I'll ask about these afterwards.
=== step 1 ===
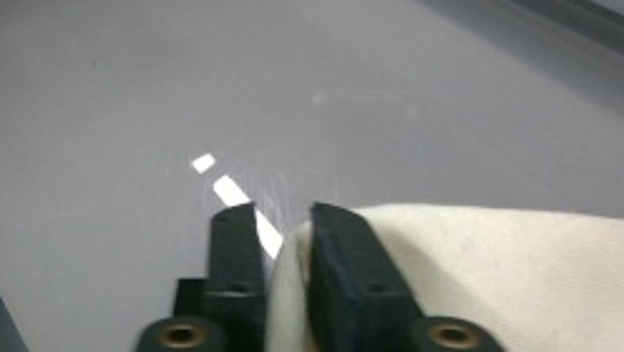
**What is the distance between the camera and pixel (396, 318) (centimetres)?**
7.3

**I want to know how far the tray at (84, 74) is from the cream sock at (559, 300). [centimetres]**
14.9

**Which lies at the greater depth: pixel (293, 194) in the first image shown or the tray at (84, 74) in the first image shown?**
tray at (84, 74) in the first image shown

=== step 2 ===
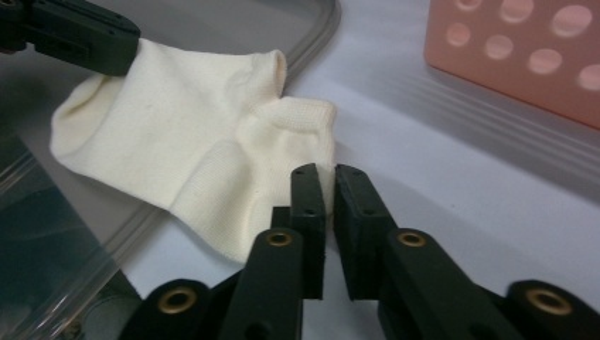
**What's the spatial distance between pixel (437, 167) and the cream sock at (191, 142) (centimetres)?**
9.3

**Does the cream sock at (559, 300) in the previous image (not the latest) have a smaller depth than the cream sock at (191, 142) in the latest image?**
yes

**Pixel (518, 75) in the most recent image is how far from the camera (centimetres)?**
11.2

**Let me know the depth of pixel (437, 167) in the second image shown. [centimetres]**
11.6

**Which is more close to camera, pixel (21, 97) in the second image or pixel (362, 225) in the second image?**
pixel (362, 225) in the second image

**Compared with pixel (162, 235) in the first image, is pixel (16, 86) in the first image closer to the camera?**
no

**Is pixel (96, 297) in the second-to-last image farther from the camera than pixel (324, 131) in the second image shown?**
yes

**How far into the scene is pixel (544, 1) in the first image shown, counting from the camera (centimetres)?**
17.0

